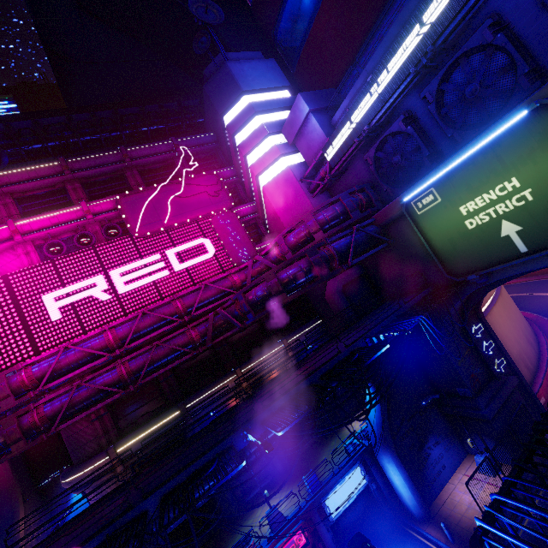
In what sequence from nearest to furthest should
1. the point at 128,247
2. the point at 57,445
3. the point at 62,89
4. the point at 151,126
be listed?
the point at 128,247, the point at 57,445, the point at 151,126, the point at 62,89

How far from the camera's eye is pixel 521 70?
1235 centimetres

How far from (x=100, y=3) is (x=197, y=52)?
2339 cm

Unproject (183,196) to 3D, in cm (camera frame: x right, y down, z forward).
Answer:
(-855, -734, 2594)

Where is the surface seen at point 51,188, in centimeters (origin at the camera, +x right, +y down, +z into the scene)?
(-1951, -748, 2406)

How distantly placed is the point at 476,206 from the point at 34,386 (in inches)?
1080

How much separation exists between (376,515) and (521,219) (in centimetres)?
2109

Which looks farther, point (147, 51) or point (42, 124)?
point (147, 51)

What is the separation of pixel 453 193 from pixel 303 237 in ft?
30.7

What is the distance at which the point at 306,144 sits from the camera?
968 inches

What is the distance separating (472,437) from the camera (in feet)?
64.4

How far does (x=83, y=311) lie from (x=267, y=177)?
1956 centimetres

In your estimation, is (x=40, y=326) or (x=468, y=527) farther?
(x=40, y=326)

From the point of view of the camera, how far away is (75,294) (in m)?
20.5

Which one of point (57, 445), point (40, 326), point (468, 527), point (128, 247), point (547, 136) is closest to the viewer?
point (547, 136)

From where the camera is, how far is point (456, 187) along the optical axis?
45.5 ft

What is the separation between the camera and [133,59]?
161ft

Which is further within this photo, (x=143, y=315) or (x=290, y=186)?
(x=290, y=186)

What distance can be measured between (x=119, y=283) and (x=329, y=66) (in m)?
28.7

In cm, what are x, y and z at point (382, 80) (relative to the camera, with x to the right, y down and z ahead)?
(632, -1132, 1600)

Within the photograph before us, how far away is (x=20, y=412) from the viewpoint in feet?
53.1

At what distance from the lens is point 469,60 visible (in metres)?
14.0

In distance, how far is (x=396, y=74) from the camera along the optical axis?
601 inches
